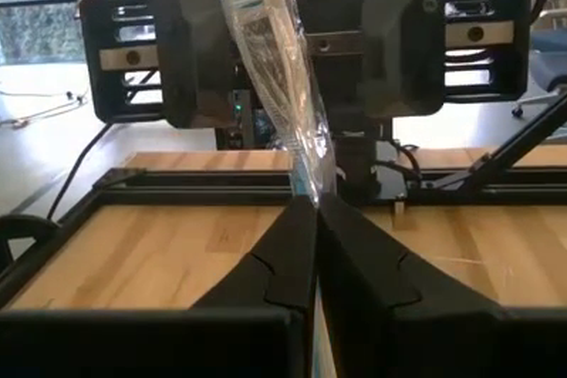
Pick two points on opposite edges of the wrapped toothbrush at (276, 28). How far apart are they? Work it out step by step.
Real size ≈ 1.7 cm
Edge pixels: (236, 42), (301, 21)
Size in the image = √((301 - 236)² + (42 - 21)²) = 68 px
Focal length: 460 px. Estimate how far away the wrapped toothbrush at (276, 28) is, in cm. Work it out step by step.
Distance from the camera = focal length · real size / size in the image = 460 · 1.7 / 68 = 11.5 cm
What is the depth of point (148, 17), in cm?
20.3
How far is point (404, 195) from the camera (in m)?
0.581
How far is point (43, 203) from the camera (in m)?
2.496
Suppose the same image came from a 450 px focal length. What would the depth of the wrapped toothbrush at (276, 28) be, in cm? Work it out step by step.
Distance from the camera = focal length · real size / size in the image = 450 · 1.7 / 68 = 11.2 cm
